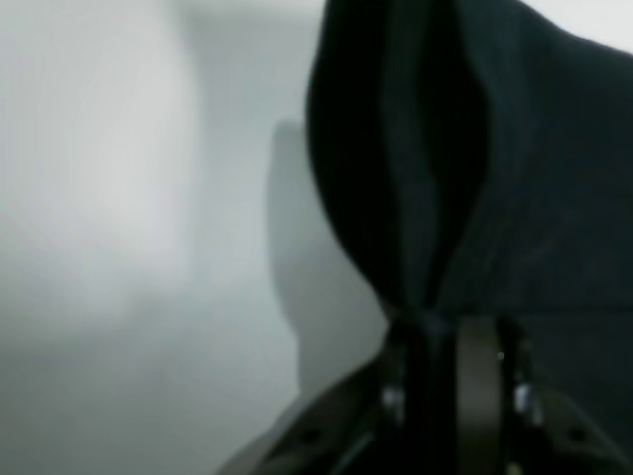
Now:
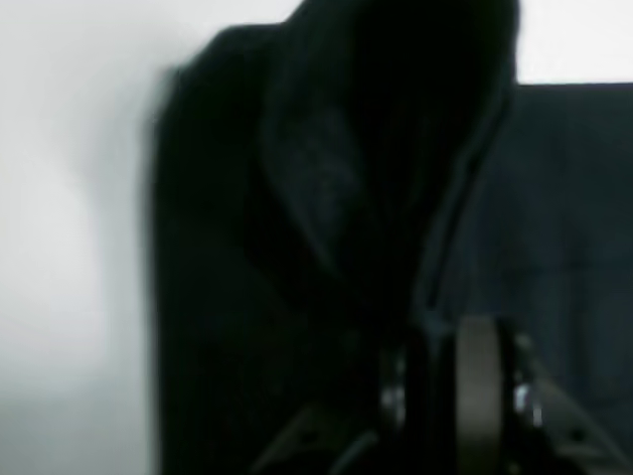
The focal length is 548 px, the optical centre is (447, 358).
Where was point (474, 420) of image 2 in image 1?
moved
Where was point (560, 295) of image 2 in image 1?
out of view
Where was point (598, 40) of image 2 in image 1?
out of view
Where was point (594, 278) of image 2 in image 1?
out of view
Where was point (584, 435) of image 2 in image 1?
on the gripper
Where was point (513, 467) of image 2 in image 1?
on the gripper
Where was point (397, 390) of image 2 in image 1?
on the gripper
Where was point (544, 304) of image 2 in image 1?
out of view
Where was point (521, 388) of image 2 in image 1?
on the gripper
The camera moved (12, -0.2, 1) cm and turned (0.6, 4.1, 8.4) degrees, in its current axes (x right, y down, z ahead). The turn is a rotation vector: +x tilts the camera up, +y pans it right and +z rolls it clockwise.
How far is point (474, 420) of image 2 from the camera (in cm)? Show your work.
Same point in image 1: it moved, so can't triangulate
Depth by eye ~ 9.4 cm
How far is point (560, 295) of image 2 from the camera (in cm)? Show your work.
Same point in image 1: out of view, so can't triangulate
Depth by eye ~ 16.0 cm
